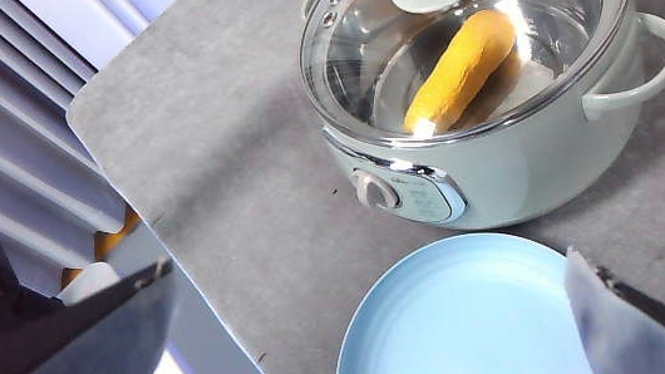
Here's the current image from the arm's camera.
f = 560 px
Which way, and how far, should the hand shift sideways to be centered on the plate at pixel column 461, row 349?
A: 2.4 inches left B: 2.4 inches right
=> B
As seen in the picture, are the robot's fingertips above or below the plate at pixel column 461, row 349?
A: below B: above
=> B
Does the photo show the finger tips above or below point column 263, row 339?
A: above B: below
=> A
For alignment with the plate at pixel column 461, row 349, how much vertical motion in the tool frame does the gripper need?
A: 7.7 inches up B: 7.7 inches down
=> B
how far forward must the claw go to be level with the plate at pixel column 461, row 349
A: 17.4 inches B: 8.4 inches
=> B
